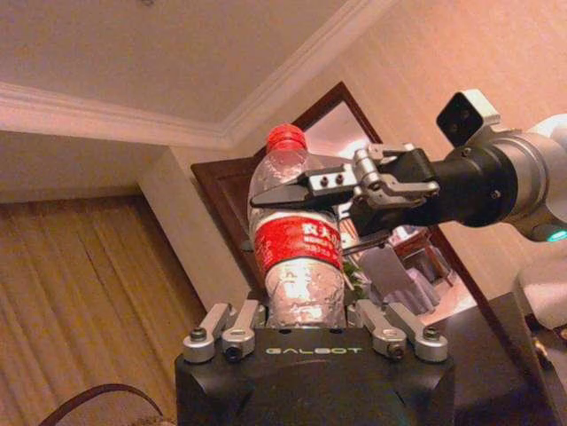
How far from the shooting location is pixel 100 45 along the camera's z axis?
165.7cm

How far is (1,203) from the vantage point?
7.038 feet

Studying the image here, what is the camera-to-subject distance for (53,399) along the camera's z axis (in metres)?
1.77

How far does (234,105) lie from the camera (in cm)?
274.9

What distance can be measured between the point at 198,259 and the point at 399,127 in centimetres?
157.3

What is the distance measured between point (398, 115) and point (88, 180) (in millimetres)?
2049

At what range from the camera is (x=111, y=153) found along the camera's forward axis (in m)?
2.11

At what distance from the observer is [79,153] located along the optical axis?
194.6cm

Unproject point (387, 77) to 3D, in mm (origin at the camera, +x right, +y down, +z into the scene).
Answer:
(650, -878, 2194)

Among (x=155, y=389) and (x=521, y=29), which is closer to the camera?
(x=521, y=29)

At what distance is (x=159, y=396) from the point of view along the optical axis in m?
2.18

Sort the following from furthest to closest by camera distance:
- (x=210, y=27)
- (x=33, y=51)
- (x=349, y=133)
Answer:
(x=349, y=133), (x=210, y=27), (x=33, y=51)

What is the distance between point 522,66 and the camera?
1748mm

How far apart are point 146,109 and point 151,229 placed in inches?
40.39

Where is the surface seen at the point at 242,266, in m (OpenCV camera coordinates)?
(-0.266, 0.313, 2.192)

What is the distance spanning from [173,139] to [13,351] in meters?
1.51

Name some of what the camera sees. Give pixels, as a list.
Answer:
- bottle [297, 257]
